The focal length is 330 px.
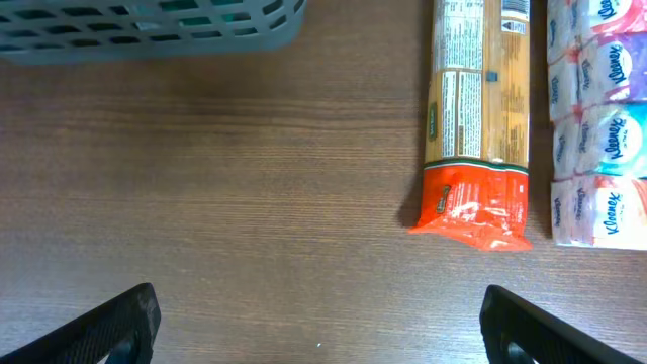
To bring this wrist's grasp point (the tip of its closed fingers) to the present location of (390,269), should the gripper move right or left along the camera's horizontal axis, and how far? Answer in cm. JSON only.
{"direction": "right", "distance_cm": 6.3}

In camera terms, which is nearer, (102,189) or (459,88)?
(459,88)

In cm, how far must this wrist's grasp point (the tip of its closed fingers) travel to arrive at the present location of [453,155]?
20.8

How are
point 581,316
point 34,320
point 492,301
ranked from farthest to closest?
point 34,320 → point 581,316 → point 492,301

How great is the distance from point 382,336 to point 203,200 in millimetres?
205

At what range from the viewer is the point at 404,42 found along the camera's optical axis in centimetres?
31.8

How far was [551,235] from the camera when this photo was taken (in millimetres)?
284

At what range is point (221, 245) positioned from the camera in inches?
12.09

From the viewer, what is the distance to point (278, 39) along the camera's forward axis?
309 mm

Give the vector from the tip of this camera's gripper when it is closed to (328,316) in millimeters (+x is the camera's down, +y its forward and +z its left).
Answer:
(86, 196, -7)

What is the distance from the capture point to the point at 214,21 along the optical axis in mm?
255

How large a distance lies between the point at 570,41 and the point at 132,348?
0.36 m

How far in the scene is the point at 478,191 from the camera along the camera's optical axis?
257mm

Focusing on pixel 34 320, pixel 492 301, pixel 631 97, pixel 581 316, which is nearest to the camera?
pixel 492 301

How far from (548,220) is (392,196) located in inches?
5.39

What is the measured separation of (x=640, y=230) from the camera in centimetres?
22.4

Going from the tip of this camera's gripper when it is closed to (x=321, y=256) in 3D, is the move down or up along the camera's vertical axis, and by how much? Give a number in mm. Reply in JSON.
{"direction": "down", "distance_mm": 33}

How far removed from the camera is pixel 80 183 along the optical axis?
327mm

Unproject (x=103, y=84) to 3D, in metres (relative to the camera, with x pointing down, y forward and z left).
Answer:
(-0.101, 0.339, 0.226)

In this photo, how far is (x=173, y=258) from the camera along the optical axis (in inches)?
12.18

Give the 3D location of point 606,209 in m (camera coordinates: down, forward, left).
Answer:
(0.020, 0.231, -0.203)

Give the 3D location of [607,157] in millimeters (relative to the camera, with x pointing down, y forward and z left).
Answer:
(-17, 234, -207)

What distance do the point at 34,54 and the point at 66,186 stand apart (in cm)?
12.9

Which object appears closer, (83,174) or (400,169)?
(400,169)

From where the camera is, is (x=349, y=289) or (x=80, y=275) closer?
(x=349, y=289)

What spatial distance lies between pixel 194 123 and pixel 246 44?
0.09m

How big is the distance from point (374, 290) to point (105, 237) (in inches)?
10.33
